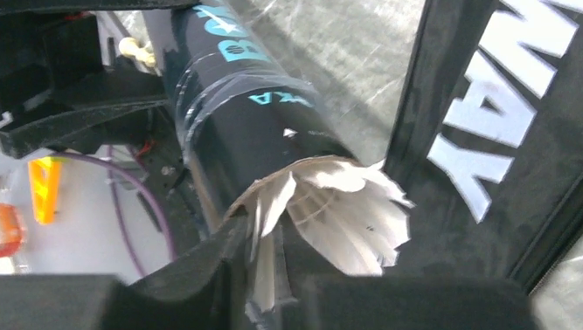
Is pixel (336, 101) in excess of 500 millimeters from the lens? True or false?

false

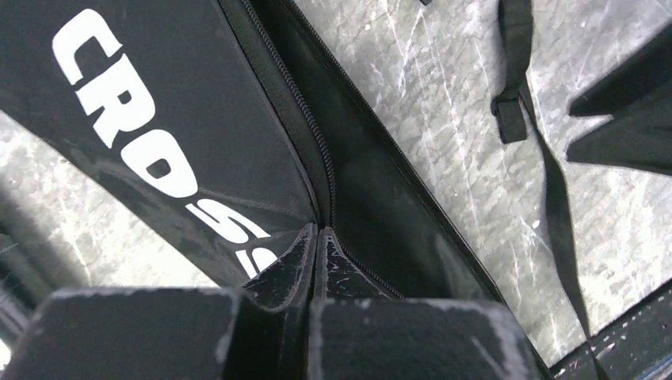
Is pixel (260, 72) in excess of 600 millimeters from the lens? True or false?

false

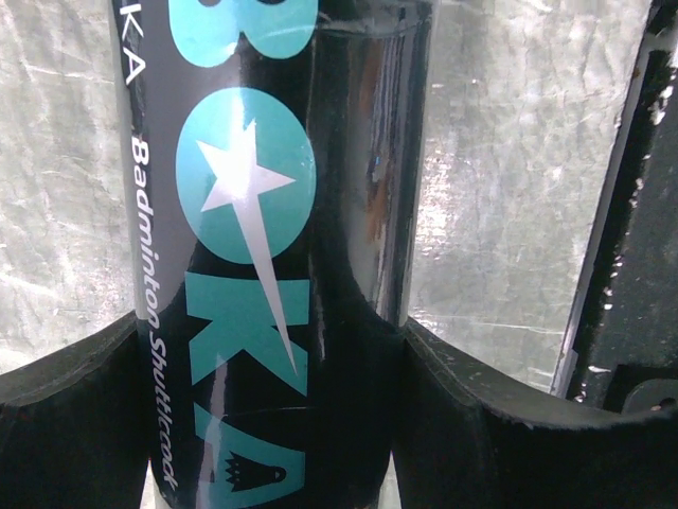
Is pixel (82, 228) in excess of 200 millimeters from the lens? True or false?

false

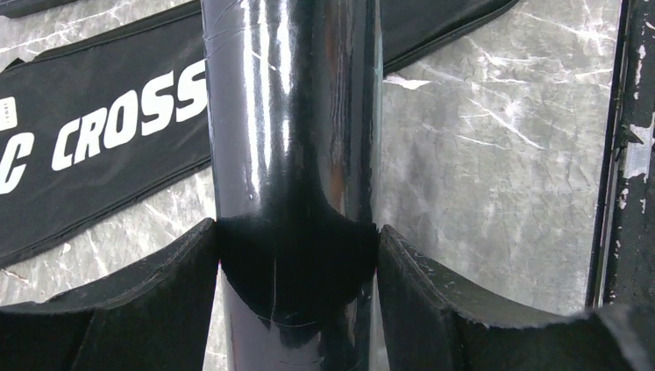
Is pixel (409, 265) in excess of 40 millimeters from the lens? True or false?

true

